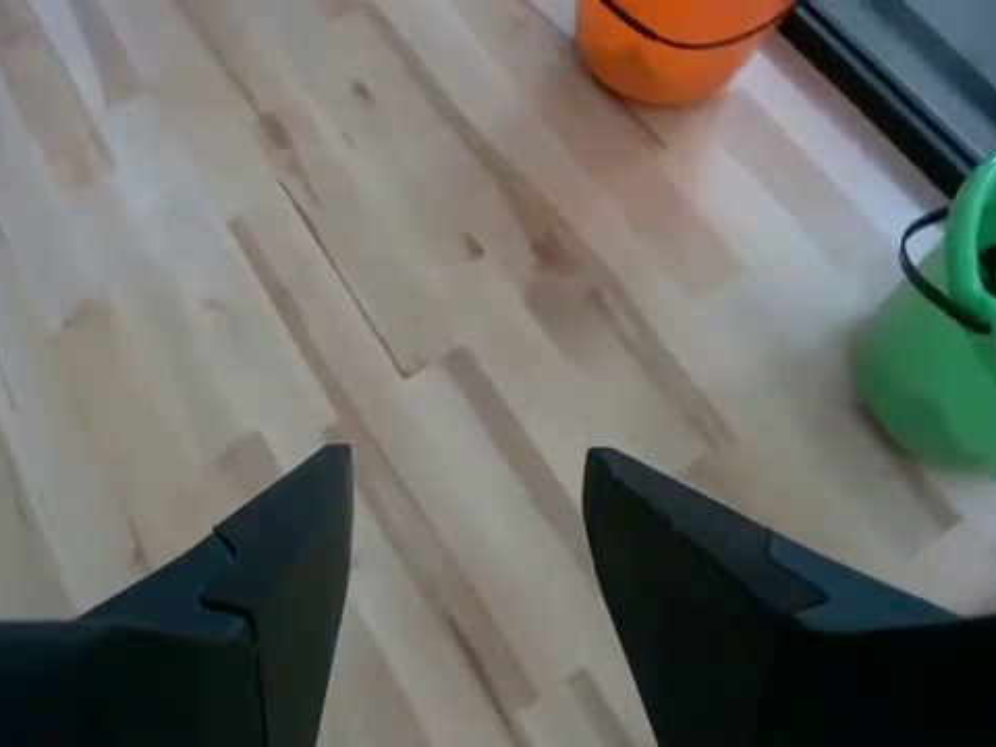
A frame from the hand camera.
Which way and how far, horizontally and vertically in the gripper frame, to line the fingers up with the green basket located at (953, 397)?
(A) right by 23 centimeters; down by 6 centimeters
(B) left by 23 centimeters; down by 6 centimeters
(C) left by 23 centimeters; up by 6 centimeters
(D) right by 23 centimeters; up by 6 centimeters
A
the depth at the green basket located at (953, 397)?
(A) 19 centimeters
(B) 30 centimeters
B
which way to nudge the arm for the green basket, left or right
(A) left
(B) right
B
